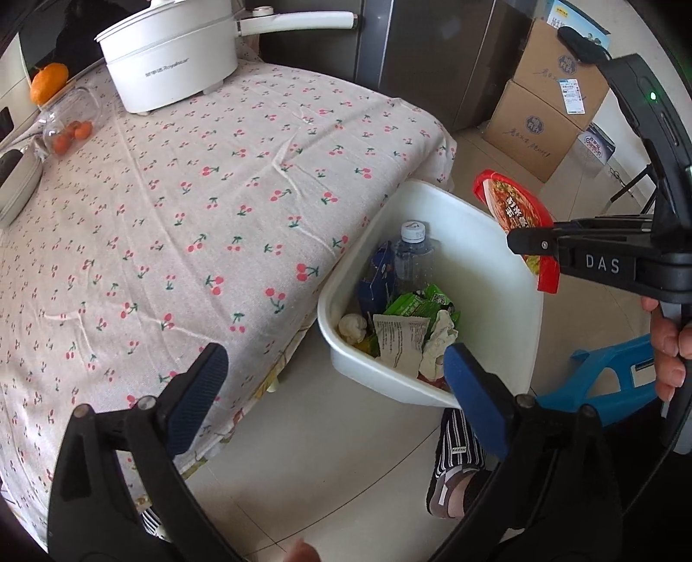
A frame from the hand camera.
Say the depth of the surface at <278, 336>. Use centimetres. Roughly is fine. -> 19 centimetres
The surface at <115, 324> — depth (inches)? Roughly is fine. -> 6 inches
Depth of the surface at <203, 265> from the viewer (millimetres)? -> 175 millimetres
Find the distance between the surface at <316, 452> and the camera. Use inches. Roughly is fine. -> 15 inches
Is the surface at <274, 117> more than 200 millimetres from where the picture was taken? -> yes
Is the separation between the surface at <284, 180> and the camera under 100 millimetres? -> no
